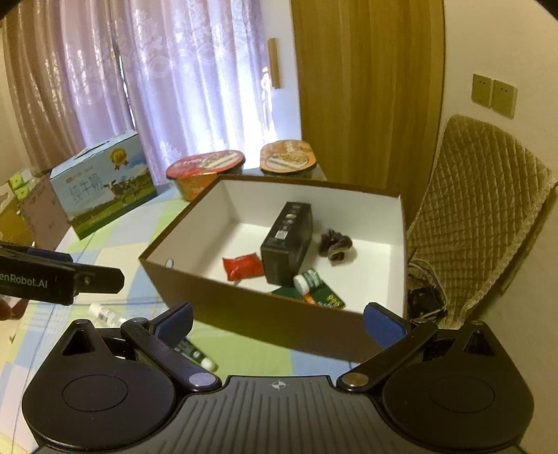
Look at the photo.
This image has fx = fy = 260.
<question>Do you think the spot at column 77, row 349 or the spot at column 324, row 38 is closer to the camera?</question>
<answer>spot at column 77, row 349</answer>
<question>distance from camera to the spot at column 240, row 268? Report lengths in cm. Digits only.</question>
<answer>42.0</answer>
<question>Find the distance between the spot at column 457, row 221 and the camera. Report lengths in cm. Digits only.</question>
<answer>63.7</answer>
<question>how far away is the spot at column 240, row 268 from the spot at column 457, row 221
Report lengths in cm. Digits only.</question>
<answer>64.0</answer>
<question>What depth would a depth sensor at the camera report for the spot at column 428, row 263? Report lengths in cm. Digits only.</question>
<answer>79.5</answer>
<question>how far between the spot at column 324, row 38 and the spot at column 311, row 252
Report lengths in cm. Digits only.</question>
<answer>55.5</answer>
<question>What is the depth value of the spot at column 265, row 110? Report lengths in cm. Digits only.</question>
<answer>134.6</answer>
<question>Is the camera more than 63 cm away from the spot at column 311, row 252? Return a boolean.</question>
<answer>False</answer>
